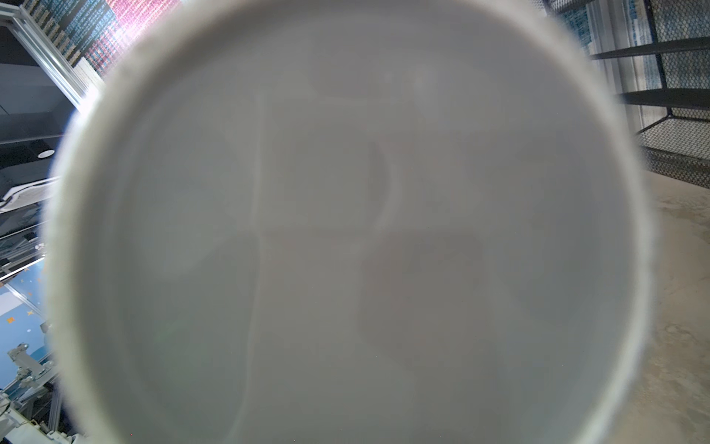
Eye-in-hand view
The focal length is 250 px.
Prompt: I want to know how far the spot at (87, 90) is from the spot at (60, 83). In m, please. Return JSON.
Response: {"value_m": 0.047}

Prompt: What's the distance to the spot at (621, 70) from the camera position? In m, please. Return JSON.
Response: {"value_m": 0.478}

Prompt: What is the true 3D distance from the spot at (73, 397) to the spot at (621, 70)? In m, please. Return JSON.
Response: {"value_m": 0.779}

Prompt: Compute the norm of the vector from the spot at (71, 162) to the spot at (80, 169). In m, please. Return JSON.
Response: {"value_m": 0.004}

